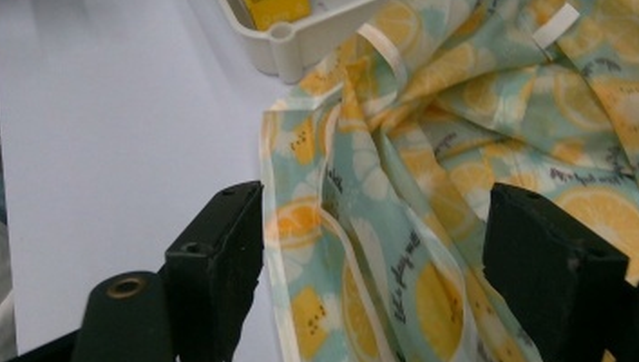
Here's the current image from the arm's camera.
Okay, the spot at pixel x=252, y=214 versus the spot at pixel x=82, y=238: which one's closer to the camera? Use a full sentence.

Of the spot at pixel x=252, y=214 and the spot at pixel x=82, y=238, the shallower in depth is the spot at pixel x=252, y=214.

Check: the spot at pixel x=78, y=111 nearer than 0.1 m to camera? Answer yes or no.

no

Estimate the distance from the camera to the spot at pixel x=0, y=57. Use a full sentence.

Looking through the camera, the spot at pixel x=0, y=57 is about 0.310 m away.

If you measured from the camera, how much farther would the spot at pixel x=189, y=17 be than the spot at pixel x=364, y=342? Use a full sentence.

Seen from the camera, the spot at pixel x=189, y=17 lies further off than the spot at pixel x=364, y=342 by about 0.154 m.

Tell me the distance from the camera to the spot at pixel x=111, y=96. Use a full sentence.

The estimated depth of the spot at pixel x=111, y=96 from the camera is 0.275 m.

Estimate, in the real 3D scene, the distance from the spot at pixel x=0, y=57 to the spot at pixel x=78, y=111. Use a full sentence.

As the crow flies, the spot at pixel x=0, y=57 to the spot at pixel x=78, y=111 is 0.103 m.

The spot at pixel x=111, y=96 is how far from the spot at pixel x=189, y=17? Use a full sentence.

Between the spot at pixel x=189, y=17 and the spot at pixel x=111, y=96, the distance is 0.089 m.

